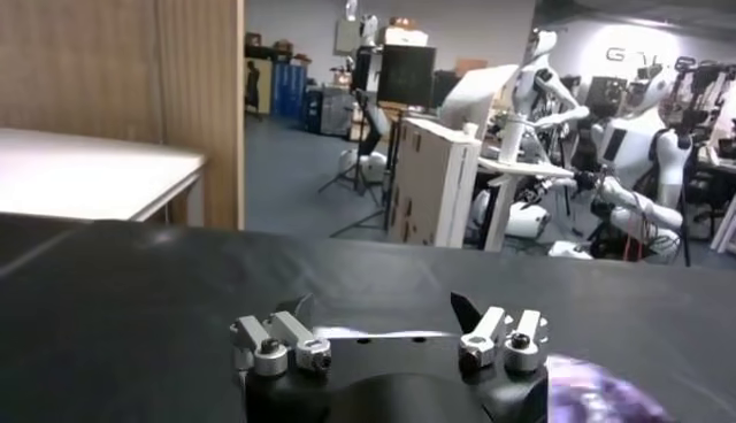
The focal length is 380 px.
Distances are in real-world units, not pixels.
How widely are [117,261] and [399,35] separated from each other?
673.7cm

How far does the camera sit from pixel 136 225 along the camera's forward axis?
0.58 m

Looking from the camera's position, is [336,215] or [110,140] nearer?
[110,140]

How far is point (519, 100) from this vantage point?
9.316 ft

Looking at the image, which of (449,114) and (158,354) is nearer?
(158,354)

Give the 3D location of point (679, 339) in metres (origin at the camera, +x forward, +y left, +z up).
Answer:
(0.483, -0.402, -0.164)

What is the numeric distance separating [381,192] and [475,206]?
3.071 feet

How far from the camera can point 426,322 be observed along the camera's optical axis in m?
0.45

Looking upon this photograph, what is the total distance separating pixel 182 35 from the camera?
1.13m

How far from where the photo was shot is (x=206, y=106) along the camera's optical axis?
1.10m

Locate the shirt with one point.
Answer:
(599, 393)

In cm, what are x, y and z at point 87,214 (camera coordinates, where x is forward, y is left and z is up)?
(61.4, 46.0, -0.3)

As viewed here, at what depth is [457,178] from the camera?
1344 mm

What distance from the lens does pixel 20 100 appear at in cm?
119.4

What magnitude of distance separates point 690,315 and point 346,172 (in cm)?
346.3

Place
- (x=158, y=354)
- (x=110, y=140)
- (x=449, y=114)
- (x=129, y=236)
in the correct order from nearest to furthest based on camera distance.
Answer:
(x=158, y=354) → (x=129, y=236) → (x=110, y=140) → (x=449, y=114)

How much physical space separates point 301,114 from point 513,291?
677.6 centimetres

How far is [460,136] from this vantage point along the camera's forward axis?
142.2 centimetres
